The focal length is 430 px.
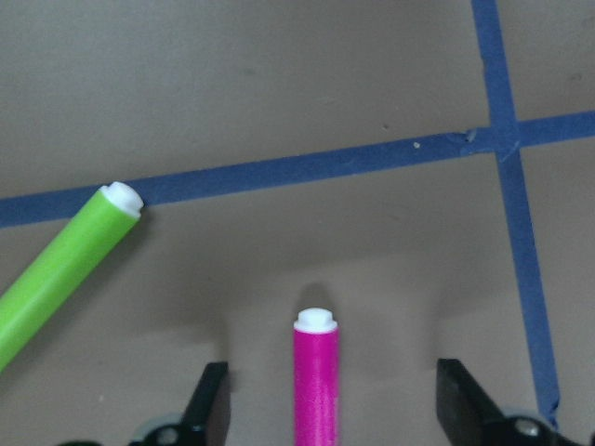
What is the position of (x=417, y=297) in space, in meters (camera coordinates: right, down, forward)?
(0.044, 0.028, 0.161)

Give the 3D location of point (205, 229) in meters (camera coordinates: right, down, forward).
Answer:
(-0.033, 0.002, 0.154)

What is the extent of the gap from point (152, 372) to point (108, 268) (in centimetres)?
4.0

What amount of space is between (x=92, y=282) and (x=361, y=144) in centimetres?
10.8

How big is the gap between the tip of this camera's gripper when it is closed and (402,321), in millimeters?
34

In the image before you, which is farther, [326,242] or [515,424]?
[326,242]

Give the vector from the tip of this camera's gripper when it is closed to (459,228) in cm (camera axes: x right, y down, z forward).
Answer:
(4.8, -5.6, 0.2)

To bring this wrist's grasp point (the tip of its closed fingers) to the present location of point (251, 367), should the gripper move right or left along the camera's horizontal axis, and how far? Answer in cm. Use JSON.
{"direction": "left", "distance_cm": 2.9}

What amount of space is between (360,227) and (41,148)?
116 millimetres

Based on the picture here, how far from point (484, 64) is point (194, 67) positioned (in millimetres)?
108

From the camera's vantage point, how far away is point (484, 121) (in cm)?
16.4

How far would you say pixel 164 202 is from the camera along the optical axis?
0.502ft

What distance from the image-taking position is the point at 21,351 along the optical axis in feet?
0.486

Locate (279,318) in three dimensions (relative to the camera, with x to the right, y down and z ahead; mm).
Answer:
(-7, 34, 156)

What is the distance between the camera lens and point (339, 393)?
15.8cm

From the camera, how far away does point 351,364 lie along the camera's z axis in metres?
0.158

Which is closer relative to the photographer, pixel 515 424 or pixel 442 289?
pixel 515 424

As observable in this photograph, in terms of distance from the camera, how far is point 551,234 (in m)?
0.166

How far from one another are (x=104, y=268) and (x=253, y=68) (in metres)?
0.088

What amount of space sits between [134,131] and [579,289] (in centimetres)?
17.7

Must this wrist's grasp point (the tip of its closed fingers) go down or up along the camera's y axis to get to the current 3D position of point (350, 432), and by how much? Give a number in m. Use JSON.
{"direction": "down", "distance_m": 0.019}

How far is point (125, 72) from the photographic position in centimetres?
15.3

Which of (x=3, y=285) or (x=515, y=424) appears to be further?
(x=3, y=285)

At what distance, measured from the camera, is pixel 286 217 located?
0.515 feet

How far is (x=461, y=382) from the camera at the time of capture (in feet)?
0.433
